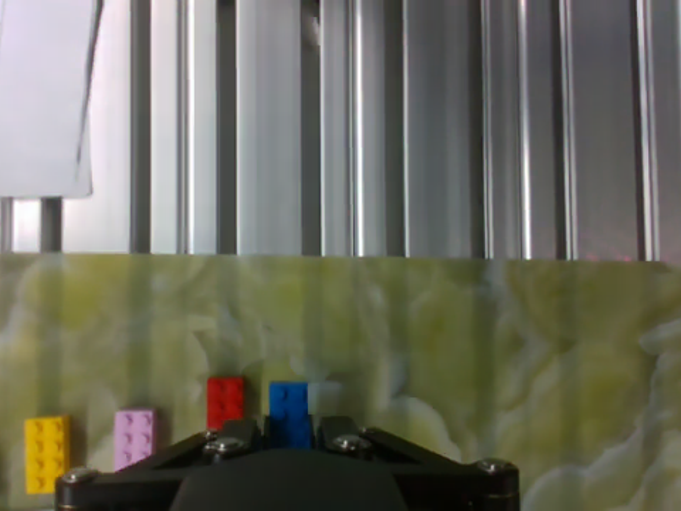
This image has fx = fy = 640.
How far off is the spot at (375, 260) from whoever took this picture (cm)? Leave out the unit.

30.2

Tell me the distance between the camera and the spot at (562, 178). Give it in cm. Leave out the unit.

31.6

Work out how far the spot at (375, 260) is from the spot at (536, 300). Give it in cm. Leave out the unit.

7.9

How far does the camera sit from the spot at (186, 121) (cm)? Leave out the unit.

29.7

